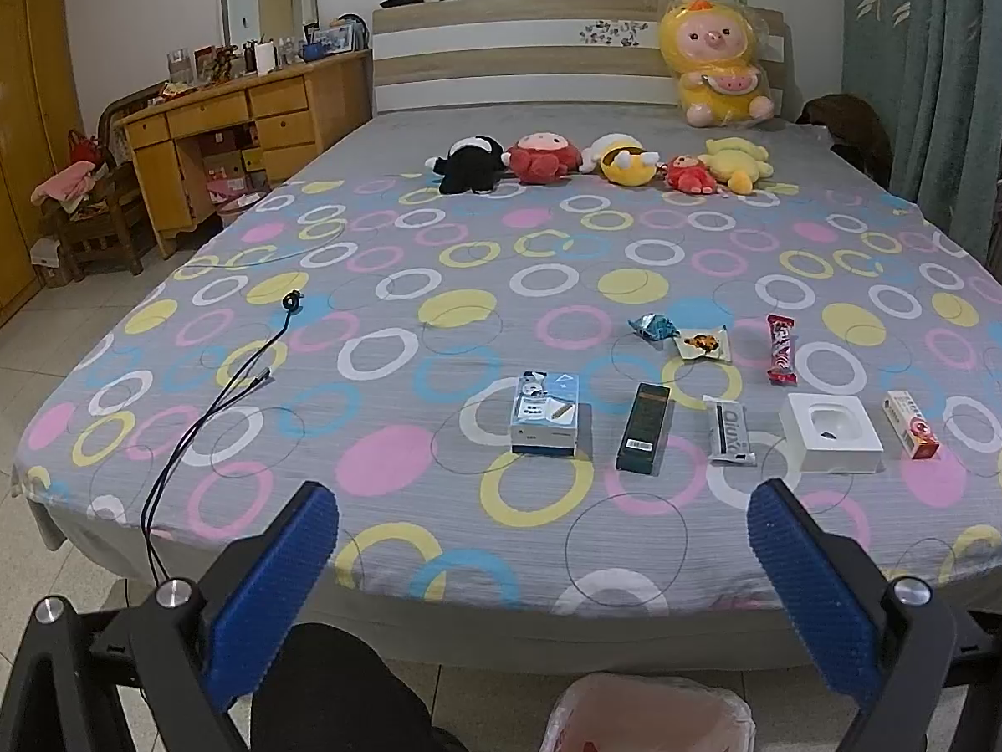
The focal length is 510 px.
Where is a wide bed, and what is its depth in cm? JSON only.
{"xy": [463, 280], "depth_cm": 80.3}
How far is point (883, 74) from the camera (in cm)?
142.4
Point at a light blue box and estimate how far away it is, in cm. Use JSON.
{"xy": [544, 414], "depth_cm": 48.8}
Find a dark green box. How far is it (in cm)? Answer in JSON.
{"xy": [645, 427], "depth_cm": 50.5}
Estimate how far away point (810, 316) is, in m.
0.694
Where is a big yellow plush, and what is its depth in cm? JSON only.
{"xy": [718, 67], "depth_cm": 158.4}
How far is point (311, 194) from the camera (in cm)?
121.6
